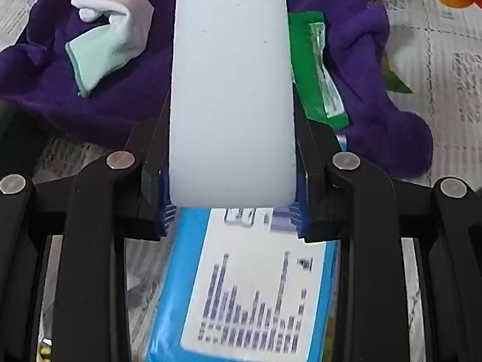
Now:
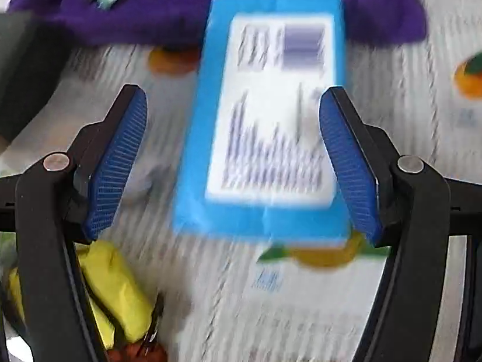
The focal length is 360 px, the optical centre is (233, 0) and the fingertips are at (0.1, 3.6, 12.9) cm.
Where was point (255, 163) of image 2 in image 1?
[231, 324]
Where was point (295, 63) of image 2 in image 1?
[284, 227]
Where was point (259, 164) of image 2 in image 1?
[235, 325]
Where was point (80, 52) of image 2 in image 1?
[57, 142]
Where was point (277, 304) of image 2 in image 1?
out of view
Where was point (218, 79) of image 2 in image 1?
[201, 231]
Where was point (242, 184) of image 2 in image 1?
[217, 340]
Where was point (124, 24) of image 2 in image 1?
[105, 117]
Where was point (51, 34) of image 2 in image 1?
[27, 121]
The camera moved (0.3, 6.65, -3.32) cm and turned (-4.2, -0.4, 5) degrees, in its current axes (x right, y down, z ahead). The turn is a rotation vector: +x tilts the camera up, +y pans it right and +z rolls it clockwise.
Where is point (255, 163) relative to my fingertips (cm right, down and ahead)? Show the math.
In image 1: (231, 324)
Lens distortion: too large to triangulate
Depth ≈ 16.8 cm
Right of the camera ≈ 1.1 cm
Down from the camera ≈ 8.2 cm
Offset = (right, down, depth) − fingertips = (1.1, 8.2, 16.8) − (0.1, 3.6, 12.9) = (1.0, 4.6, 3.9) cm
Between the fingers? no
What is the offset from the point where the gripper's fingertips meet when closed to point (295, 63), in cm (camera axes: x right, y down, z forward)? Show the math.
In image 1: (284, 227)
Lens distortion: too large to triangulate
Depth ≈ 20.1 cm
Right of the camera = (x − centre x) × depth ÷ focal length = (295 − 233) × 20.1 ÷ 360 = 3.5 cm
Down from the camera = (y − centre y) × depth ÷ focal length = (63 − 0) × 20.1 ÷ 360 = 3.5 cm
Offset = (right, down, depth) − fingertips = (3.5, 3.5, 20.1) − (0.1, 3.6, 12.9) = (3.4, -0.1, 7.2) cm
Between the fingers? no
